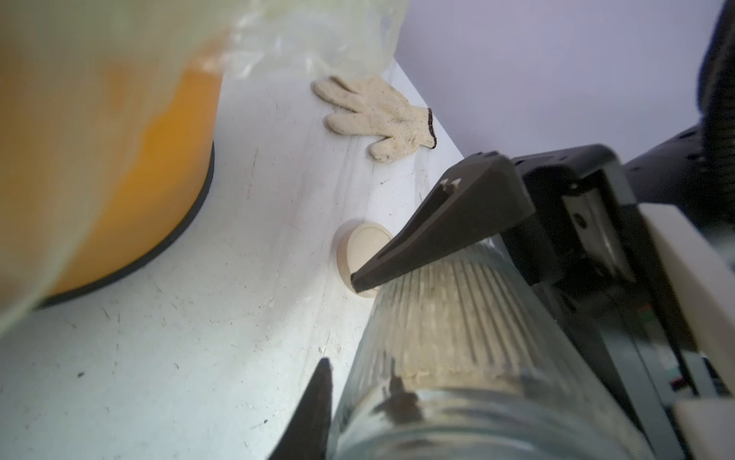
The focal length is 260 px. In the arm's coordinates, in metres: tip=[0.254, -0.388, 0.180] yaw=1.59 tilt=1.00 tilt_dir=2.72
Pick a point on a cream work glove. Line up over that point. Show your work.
Cream work glove: pixel (386, 115)
Where the gripper would land: (256, 356)
Error right in the image ≈ 0.139 m
Error up in the image ≈ 0.309 m
Image right, in the arm's axes = (cos(yaw), sin(yaw)) = (cos(1.59), sin(1.59)) = (-0.019, 1.000)
Image up, in the arm's axes = (-sin(yaw), cos(yaw)) = (-1.000, -0.019)
Move = error right * image right + error up * image up = 0.139 * (-0.019, 1.000) + 0.309 * (-1.000, -0.019) = (-0.312, 0.133) m
New position = tip + move = (0.254, -0.388) + (-0.312, 0.133) = (-0.058, -0.255) m
Distance to move = sqrt((-0.312)^2 + 0.133^2) = 0.339 m
Lined up before the move (within 0.02 m)? 0.339 >= 0.02, so no
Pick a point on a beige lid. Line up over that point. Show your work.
Beige lid: pixel (366, 240)
Where the gripper would land: (256, 356)
Error right in the image ≈ 0.100 m
Error up in the image ≈ 0.112 m
Image right, in the arm's axes = (cos(yaw), sin(yaw)) = (cos(1.59), sin(1.59)) = (-0.019, 1.000)
Image up, in the arm's axes = (-sin(yaw), cos(yaw)) = (-1.000, -0.019)
Move = error right * image right + error up * image up = 0.100 * (-0.019, 1.000) + 0.112 * (-1.000, -0.019) = (-0.114, 0.098) m
New position = tip + move = (0.254, -0.388) + (-0.114, 0.098) = (0.140, -0.290) m
Distance to move = sqrt((-0.114)^2 + 0.098^2) = 0.150 m
Lined up before the move (within 0.02 m)? 0.150 >= 0.02, so no
